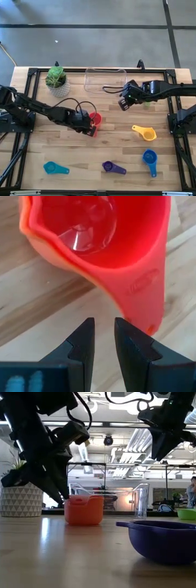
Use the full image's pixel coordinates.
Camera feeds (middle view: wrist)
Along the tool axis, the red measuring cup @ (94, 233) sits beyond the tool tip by 49 millimeters.
